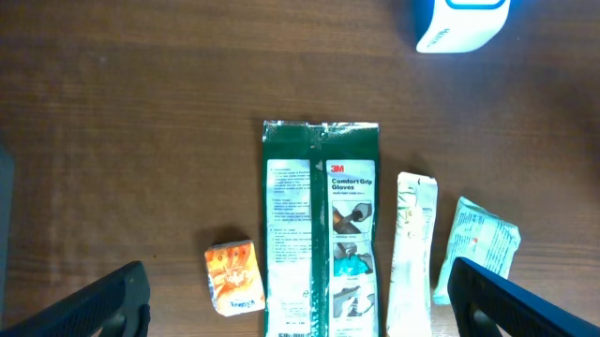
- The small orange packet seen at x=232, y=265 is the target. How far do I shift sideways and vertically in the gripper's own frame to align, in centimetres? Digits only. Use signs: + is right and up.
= -7.4, -16.5
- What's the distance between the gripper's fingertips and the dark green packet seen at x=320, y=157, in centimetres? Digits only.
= 27.5
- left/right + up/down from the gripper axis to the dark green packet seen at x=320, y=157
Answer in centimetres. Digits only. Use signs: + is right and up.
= 2.3, -7.6
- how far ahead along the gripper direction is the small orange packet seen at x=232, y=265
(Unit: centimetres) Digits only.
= 17.7
